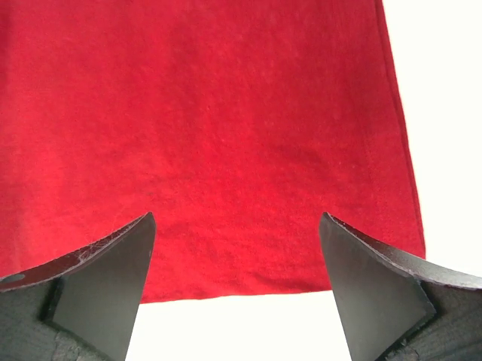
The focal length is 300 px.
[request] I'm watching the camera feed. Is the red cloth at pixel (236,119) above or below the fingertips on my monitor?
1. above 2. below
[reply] 1. above
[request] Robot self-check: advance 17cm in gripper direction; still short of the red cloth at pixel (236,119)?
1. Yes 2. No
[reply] 2. No
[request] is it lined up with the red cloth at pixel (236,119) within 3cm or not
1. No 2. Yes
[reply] 2. Yes
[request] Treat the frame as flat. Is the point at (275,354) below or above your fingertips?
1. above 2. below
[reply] 2. below
